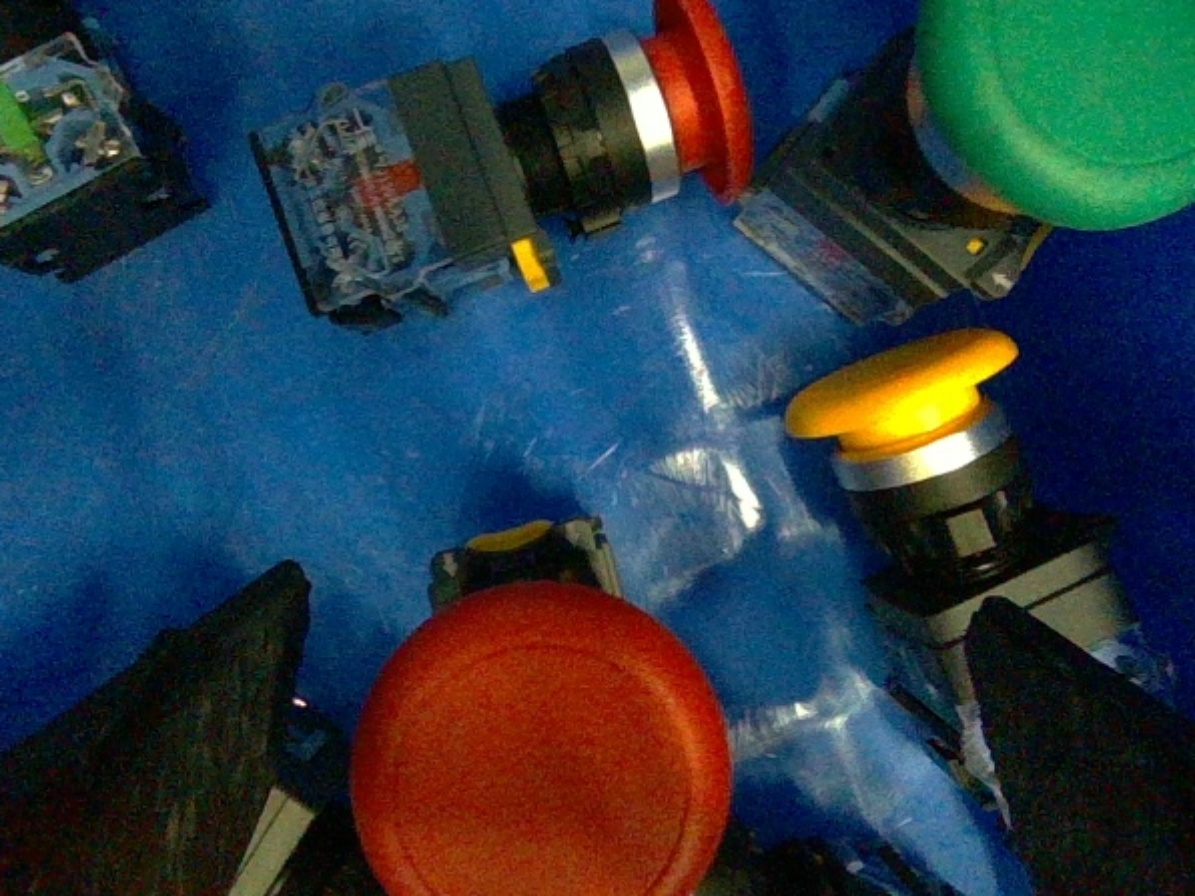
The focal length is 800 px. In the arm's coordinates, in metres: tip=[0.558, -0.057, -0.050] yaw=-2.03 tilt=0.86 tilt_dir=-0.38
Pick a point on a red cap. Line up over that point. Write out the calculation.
Red cap: pixel (544, 736)
Spot straight below the gripper: (632, 594)
Error right in the picture ≈ -0.009 m
Error up in the picture ≈ -0.017 m
Picture right, in the arm's axes = (cos(yaw), sin(yaw)) = (cos(-2.03), sin(-2.03)) = (-0.443, -0.896)
Picture up, in the arm's axes = (-sin(yaw), cos(yaw)) = (0.896, -0.443)
Move = error right × picture right + error up × picture up = -0.009 × (-0.443, -0.896) + (-0.017) × (0.896, -0.443) = (-0.011, 0.016) m
Target = tip + move = (0.558, -0.057) + (-0.011, 0.016) = (0.547, -0.041) m
Distance to move = √((-0.011)² + 0.016²) = 0.019 m
Lined up before moving (within 0.02 m)? 0.019 < 0.02, so yes
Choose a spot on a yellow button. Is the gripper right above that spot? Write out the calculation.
Yellow button: pixel (909, 395)
Spot straight below the gripper: (632, 594)
Error right in the picture ≈ 0.042 m
Error up in the picture ≈ 0.031 m
Picture right, in the arm's axes = (cos(yaw), sin(yaw)) = (cos(-2.03), sin(-2.03)) = (-0.443, -0.896)
Picture up, in the arm's axes = (-sin(yaw), cos(yaw)) = (0.896, -0.443)
Move = error right × picture right + error up × picture up = 0.042 × (-0.443, -0.896) + 0.031 × (0.896, -0.443) = (0.009, -0.051) m
Target = tip + move = (0.558, -0.057) + (0.009, -0.051) = (0.567, -0.108) m
Distance to move = √(0.009² + (-0.051)²) = 0.052 m
Lined up (within 0.02 m)? 0.052 ≥ 0.02, so no
